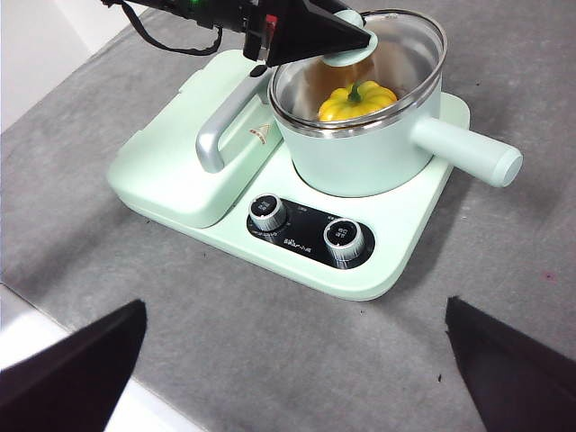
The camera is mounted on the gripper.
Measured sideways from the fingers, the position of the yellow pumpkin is two inches to the right.
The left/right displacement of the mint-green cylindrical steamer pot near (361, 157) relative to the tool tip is two inches to the right.
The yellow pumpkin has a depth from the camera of sixteen inches.
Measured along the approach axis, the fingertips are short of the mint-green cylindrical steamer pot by nine inches.
